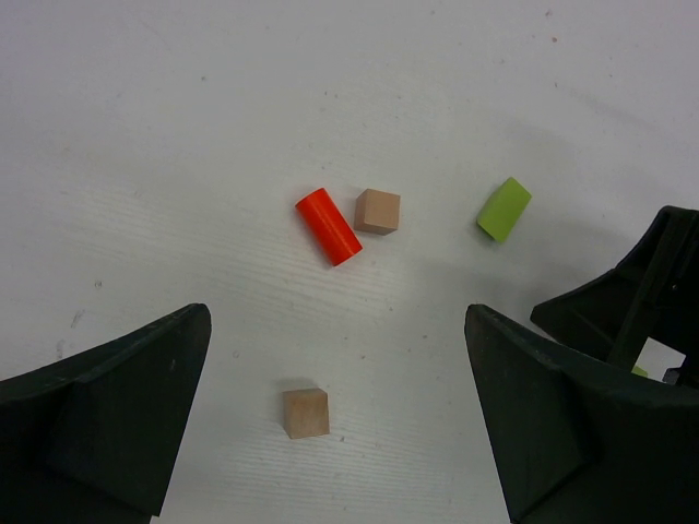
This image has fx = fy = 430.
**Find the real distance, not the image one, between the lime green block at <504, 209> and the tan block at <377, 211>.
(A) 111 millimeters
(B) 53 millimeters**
(A) 111 millimeters

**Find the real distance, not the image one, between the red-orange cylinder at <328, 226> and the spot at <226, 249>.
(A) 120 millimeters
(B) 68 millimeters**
(B) 68 millimeters

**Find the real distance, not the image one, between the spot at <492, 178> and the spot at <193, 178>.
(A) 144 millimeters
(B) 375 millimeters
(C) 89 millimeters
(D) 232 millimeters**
(D) 232 millimeters

